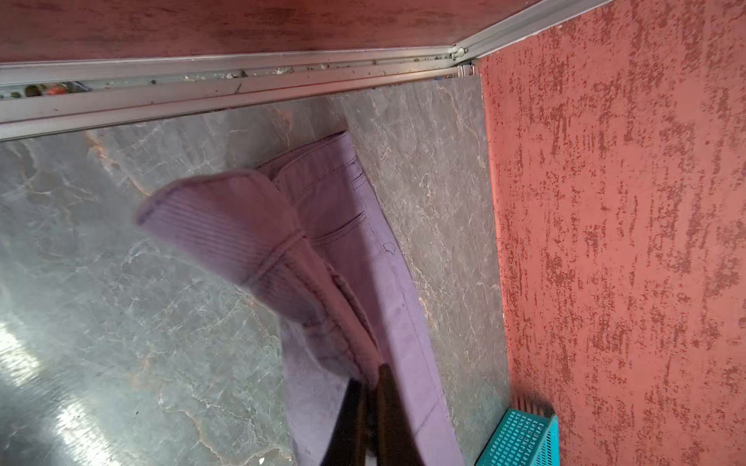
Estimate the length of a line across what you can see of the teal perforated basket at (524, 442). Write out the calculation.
True size ≈ 17.9 cm
Opposite edges: (491, 437), (558, 437)
Size in the image = 558 - 491 = 67 px
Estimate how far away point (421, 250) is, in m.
0.43
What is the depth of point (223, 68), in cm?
27.6
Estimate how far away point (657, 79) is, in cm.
35.8
